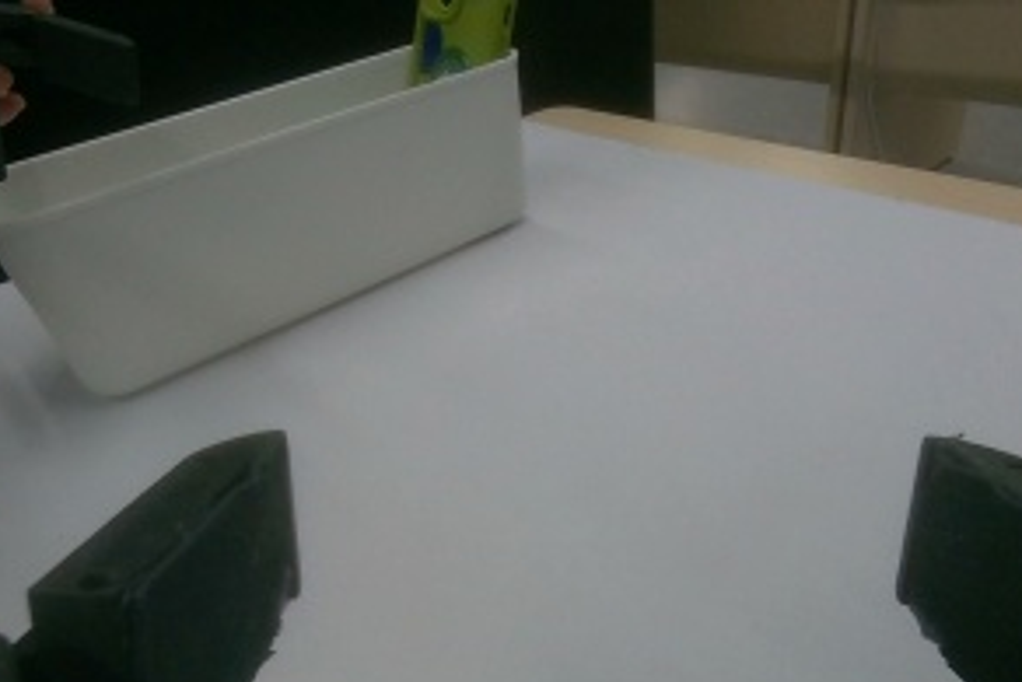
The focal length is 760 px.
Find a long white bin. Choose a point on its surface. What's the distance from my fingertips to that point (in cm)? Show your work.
Where the fingertips would meet: at (587, 463), depth ≈ 11.2 cm
Long white bin: at (201, 225), depth ≈ 34.3 cm
Ahead = object depth - fingertip depth = 34.3 - 11.2 = 23.1 cm
Right of the fingertips ≈ -15.6 cm
Down from the fingertips ≈ -9.4 cm
Distance = sqrt(ahead^2 + right^2 + down^2) = sqrt(23.1^2 + (-15.6)^2 + (-9.4)^2) = 29.4 cm
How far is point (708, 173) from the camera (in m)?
0.487
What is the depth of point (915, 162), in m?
2.002
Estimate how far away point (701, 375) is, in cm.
31.8
